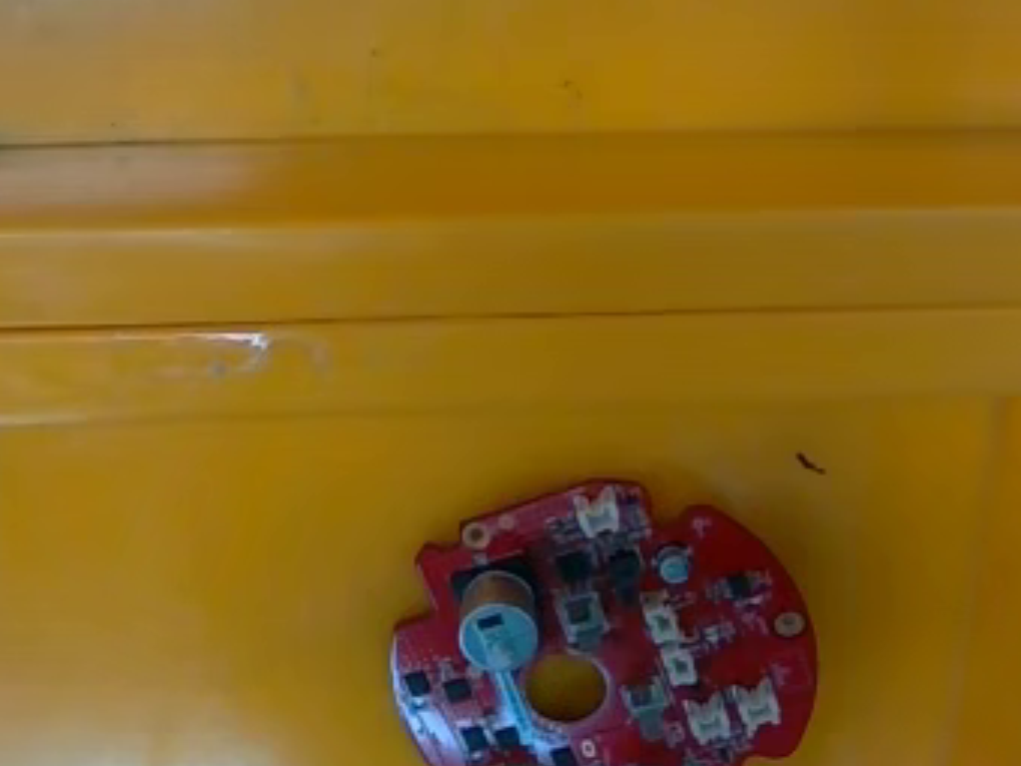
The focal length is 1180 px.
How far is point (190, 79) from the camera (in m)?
0.226
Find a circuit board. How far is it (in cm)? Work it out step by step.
Location: (605, 668)
Edges: (397, 629), (810, 722)
Apparent size = √((810 - 397)² + (722 - 629)²) = 423 px
Real size ≈ 9.3 cm
Distance from the camera = focal length × real size / apparent size = 1180 × 9.3 / 423 = 25.9 cm
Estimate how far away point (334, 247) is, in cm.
17.2
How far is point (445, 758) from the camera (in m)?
0.269
